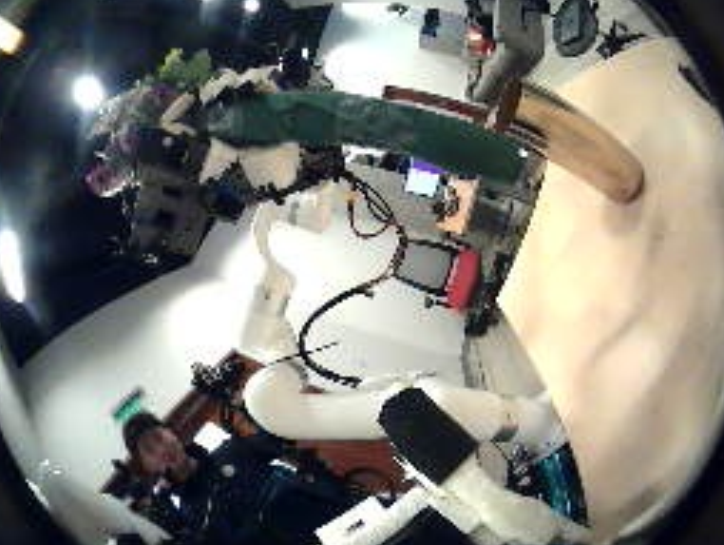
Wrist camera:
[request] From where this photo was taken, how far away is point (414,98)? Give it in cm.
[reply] 288.7 cm.
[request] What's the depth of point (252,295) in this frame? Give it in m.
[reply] 0.418 m.
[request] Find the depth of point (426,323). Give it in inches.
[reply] 92.3 in.
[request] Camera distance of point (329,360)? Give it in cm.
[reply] 186.6 cm.
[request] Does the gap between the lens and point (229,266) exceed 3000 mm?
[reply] No.
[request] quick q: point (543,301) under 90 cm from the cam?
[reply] Yes.
